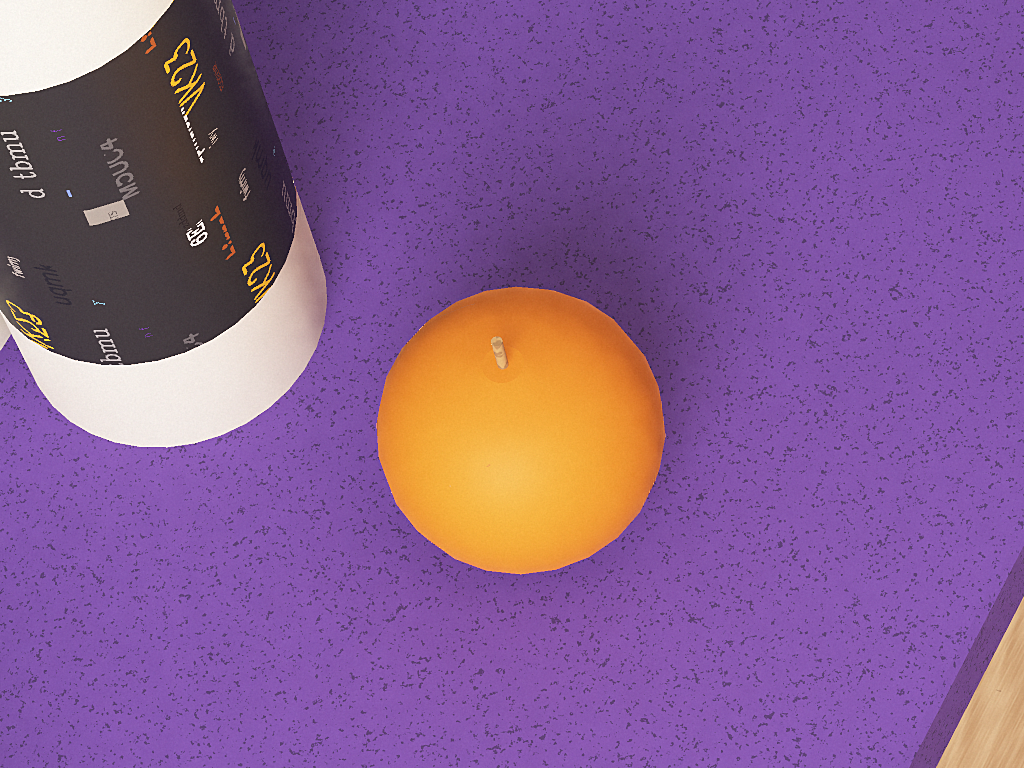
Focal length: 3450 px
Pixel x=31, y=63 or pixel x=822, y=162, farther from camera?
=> pixel x=822, y=162
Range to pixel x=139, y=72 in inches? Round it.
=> 28
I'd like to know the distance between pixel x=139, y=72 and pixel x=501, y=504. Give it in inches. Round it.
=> 5
